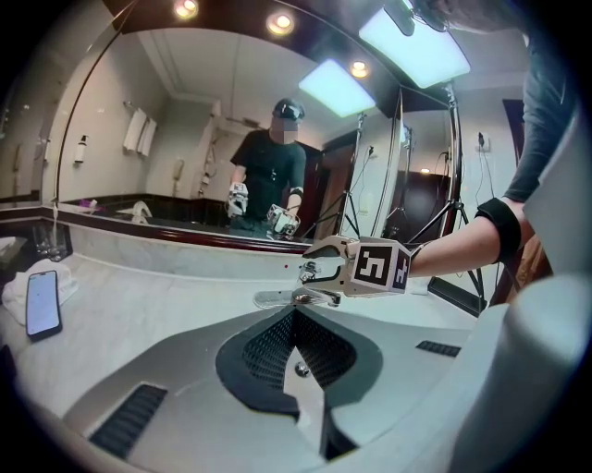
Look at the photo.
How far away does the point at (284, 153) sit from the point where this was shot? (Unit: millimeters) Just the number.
946
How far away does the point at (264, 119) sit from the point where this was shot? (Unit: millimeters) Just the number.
1556
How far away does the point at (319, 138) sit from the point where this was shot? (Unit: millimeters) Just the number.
1732
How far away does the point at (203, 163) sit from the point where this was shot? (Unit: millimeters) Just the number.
1572
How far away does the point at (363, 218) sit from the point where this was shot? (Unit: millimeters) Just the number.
1006
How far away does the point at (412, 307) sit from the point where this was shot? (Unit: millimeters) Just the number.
410
